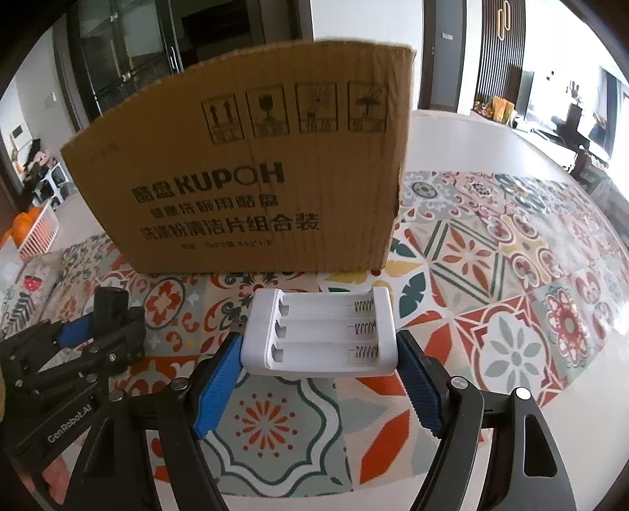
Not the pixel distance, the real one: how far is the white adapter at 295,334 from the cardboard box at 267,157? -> 8.9 centimetres
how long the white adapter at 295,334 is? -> 7.3 centimetres
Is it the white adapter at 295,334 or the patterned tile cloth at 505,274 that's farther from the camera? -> the patterned tile cloth
